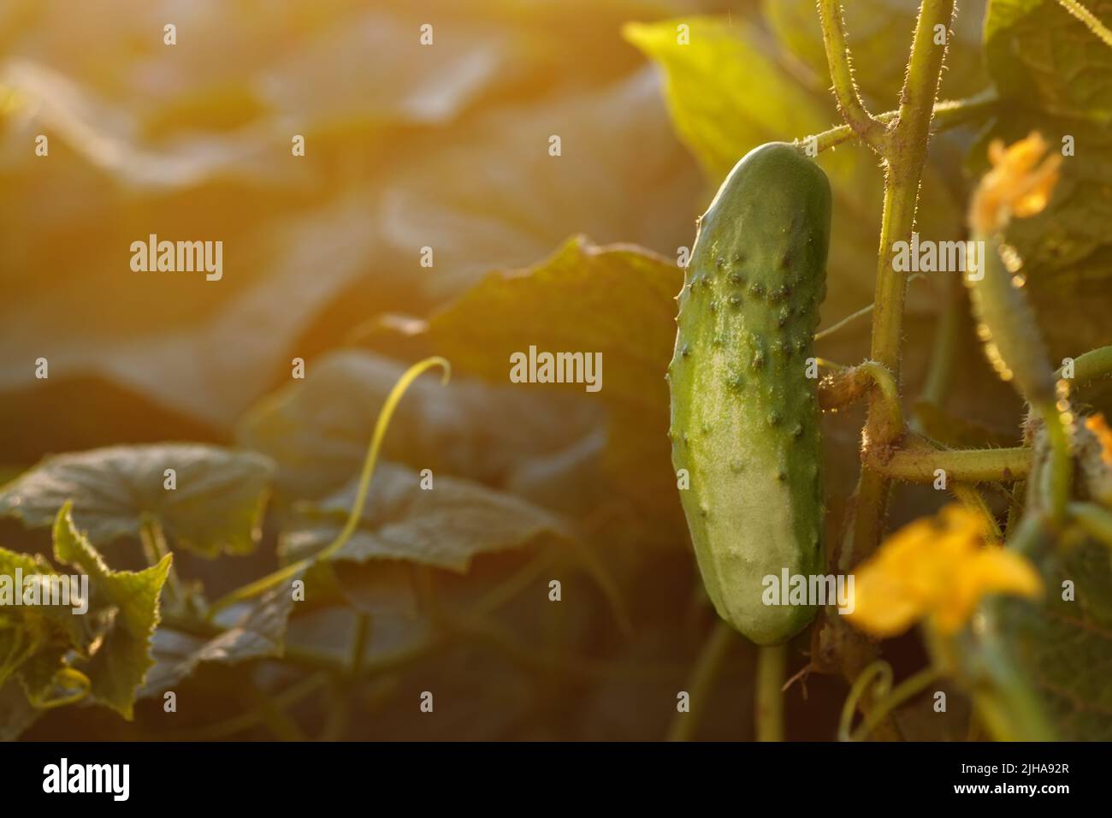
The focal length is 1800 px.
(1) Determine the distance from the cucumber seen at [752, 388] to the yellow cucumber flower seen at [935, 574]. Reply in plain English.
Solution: ~9.8cm
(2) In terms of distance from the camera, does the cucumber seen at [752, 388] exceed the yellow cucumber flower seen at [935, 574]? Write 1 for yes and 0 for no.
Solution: 1
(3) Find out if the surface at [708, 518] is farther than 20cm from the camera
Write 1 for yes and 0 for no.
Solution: 1
